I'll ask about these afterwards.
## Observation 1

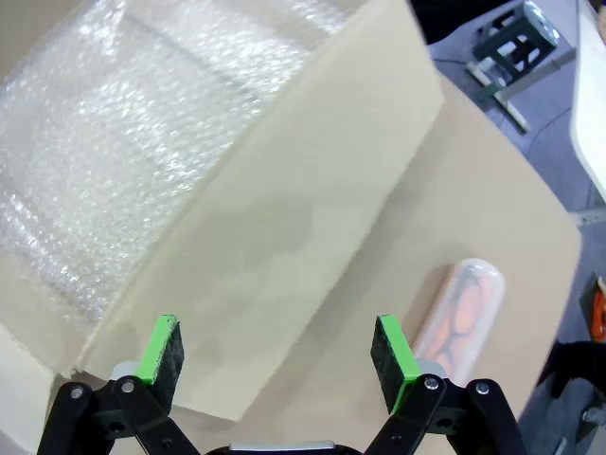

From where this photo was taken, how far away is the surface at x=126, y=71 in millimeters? 245
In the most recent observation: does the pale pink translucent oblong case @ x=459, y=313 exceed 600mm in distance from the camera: nope
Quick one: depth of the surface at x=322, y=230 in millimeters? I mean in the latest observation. 228
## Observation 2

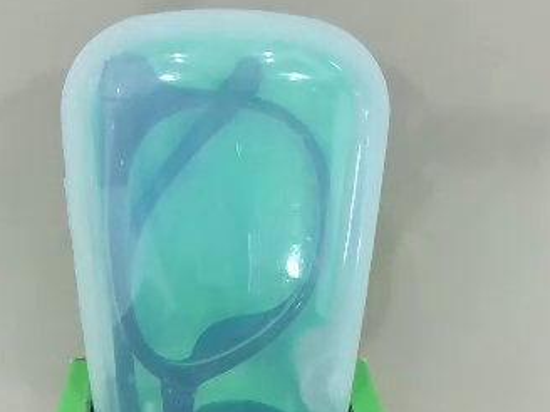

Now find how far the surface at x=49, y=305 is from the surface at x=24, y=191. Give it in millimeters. 39
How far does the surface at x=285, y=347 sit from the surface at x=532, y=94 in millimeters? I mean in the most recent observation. 114
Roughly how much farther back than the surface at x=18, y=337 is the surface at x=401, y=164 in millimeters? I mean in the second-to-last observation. 151
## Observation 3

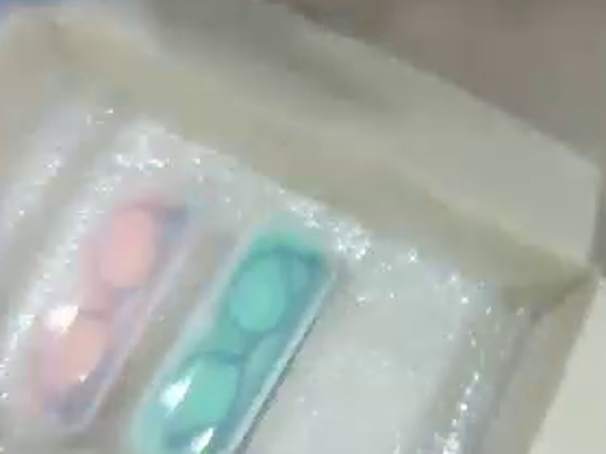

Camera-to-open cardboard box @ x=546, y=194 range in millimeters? 454
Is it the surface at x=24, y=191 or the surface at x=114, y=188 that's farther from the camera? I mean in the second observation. surface at x=24, y=191
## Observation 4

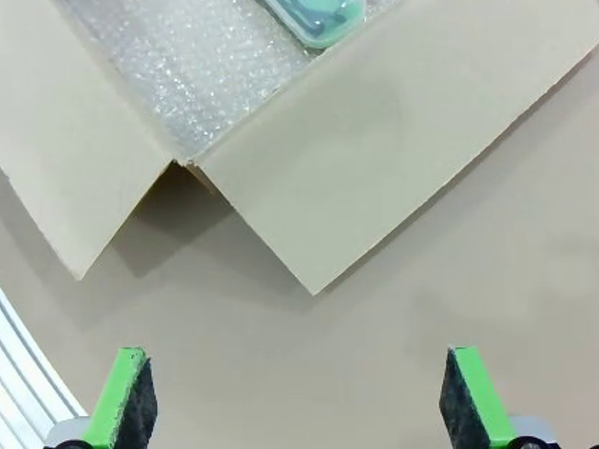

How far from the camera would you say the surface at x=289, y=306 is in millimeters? 375
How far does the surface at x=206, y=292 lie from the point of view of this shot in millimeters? 379
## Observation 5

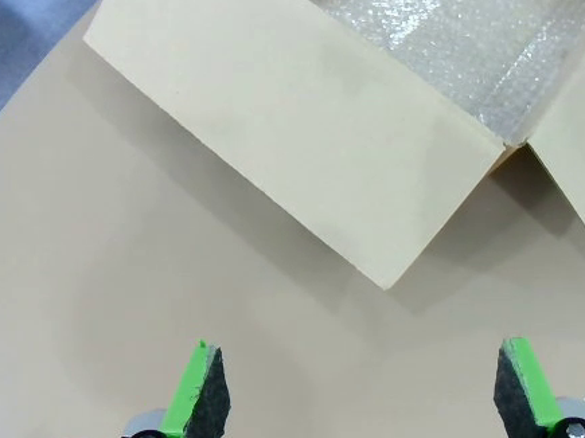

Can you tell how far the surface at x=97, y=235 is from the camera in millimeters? 404
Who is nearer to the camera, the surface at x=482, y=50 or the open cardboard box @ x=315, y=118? open cardboard box @ x=315, y=118
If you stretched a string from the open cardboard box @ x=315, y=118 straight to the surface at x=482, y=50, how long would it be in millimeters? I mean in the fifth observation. 182
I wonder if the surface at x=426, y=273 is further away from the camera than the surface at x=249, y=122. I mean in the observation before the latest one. yep
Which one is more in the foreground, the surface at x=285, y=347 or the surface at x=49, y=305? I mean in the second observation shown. surface at x=285, y=347
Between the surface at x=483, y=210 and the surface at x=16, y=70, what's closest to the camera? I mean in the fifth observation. surface at x=483, y=210
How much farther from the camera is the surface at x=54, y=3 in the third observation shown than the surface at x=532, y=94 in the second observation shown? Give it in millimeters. 287
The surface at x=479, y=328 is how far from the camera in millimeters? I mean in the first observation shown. 305
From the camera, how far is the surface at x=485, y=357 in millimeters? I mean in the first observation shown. 309
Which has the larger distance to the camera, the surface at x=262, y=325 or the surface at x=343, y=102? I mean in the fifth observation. surface at x=262, y=325
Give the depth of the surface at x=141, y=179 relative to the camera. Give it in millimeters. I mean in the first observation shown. 239
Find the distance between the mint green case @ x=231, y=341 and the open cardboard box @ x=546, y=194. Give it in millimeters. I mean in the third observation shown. 210
